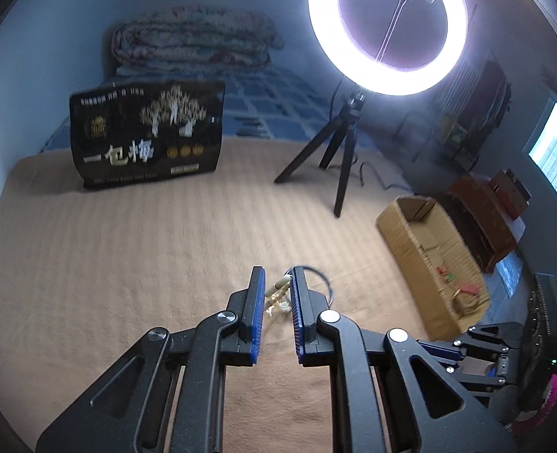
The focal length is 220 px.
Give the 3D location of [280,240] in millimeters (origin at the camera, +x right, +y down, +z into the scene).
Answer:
(2, 19, 311)

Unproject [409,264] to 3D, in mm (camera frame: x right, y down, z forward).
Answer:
(207, 62, 308)

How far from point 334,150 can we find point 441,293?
1.027 ft

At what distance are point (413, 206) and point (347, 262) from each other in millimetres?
204

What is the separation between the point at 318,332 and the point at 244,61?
103.5cm

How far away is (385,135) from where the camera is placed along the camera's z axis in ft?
5.76

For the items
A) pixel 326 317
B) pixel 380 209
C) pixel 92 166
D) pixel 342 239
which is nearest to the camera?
pixel 326 317

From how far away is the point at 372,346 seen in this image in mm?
69

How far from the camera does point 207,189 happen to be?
13.13 inches

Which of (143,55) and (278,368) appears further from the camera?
(143,55)

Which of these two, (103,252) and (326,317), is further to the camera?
(103,252)

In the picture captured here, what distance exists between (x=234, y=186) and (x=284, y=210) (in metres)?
0.09

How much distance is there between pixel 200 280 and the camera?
24.2cm

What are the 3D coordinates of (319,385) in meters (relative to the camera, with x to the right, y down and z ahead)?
(0.045, 0.174, 0.198)

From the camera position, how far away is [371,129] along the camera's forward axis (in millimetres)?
1735

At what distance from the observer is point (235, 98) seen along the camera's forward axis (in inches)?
24.77

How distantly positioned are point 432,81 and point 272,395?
0.47 m

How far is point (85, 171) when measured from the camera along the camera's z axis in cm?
22.9

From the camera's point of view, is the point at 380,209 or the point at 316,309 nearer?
the point at 316,309

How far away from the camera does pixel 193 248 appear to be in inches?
10.41

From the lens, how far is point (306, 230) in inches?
13.27

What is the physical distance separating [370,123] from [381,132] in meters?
0.14

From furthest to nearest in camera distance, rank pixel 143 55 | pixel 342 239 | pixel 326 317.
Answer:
pixel 143 55 > pixel 342 239 > pixel 326 317
